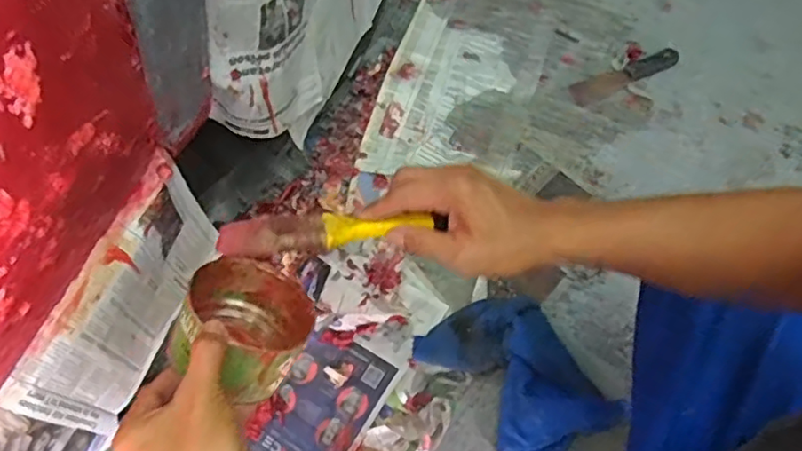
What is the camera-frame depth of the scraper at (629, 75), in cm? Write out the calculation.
Edge pixels: (572, 98), (678, 55)
Actual size parallel to the image plane ≈ 20.1 cm
Size in the image = √((678 - 572)² + (98 - 55)²) = 114 px
Focal length ≈ 590 px
Depth = focal length · actual size / size in the image = 590 · 20.1 / 114 = 104.0 cm
